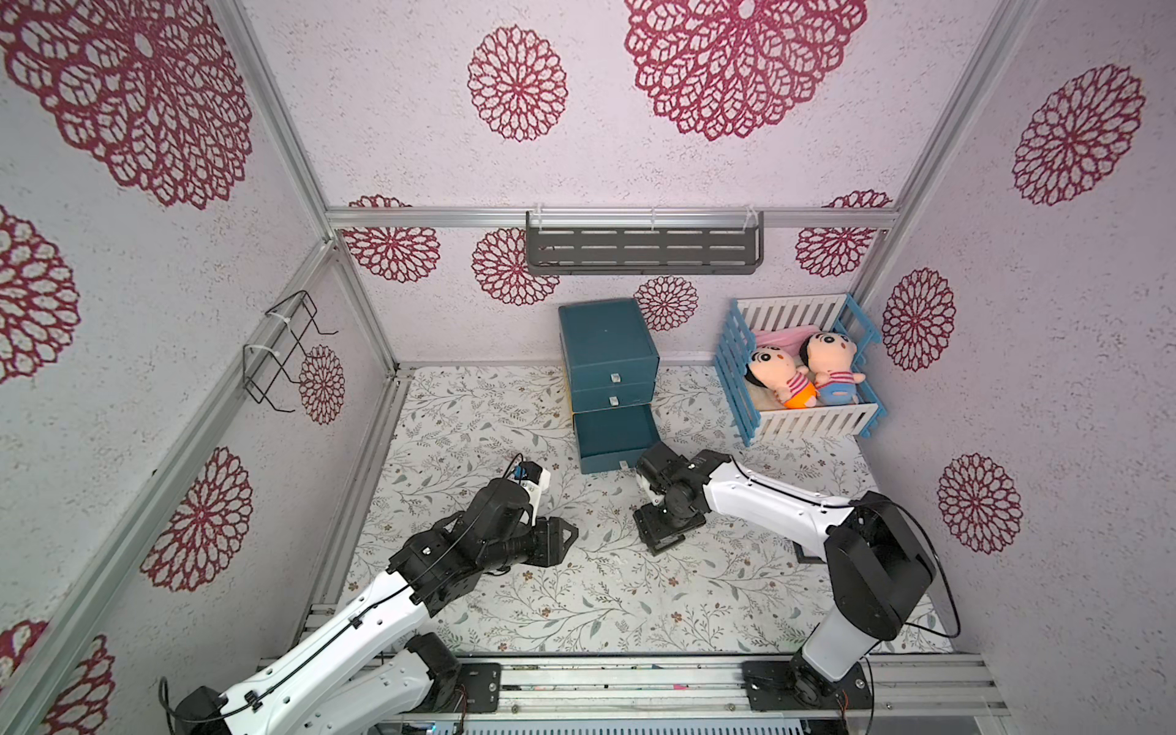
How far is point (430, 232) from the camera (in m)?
0.994
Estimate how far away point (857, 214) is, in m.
0.964
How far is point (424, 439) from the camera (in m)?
1.088
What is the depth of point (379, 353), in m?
1.239
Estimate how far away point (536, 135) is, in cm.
84.7
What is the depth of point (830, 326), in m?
1.170
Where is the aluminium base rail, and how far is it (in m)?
(942, 685), 0.773 m
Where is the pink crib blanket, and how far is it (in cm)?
(792, 338), 114.8 cm
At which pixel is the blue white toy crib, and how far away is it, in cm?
(789, 367), 104.5 cm
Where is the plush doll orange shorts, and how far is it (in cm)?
(793, 384), 104.3 cm
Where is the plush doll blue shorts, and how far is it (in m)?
(828, 356), 1.042 m
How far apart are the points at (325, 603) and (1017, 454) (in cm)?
122.1
